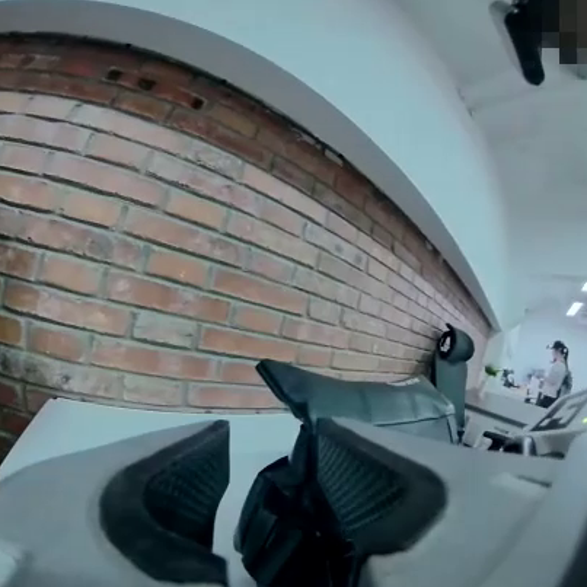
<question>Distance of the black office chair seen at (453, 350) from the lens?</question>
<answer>32.6 inches</answer>
